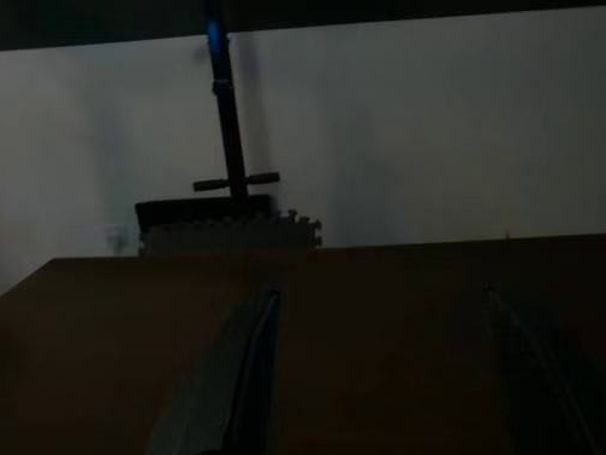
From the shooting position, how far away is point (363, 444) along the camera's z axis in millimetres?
300

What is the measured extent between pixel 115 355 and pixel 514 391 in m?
0.402

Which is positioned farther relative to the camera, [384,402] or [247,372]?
[384,402]

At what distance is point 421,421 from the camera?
0.314m

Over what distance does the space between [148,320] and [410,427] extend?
11.19 inches

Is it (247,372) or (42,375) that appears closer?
(247,372)

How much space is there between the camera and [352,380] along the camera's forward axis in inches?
14.23

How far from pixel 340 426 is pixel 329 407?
20mm

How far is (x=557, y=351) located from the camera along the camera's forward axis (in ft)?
0.266

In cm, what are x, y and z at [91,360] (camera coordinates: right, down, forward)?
(-17.9, 11.3, 42.6)

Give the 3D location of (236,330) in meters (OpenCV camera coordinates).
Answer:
(-0.012, 0.019, 0.091)

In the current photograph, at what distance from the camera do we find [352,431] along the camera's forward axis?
1.025 ft

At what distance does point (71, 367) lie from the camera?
419 mm

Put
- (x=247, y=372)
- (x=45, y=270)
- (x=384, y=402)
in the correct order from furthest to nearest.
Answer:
(x=45, y=270) > (x=384, y=402) > (x=247, y=372)

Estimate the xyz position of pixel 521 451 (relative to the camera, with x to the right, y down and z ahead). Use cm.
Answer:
(4.0, 4.0, 8.6)

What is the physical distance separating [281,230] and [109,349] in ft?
2.830

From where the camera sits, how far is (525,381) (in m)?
0.085

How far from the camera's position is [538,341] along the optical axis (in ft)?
0.275

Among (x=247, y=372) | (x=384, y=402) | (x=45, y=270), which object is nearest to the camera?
(x=247, y=372)

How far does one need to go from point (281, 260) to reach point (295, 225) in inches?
27.25

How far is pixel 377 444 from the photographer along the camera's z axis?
0.299m
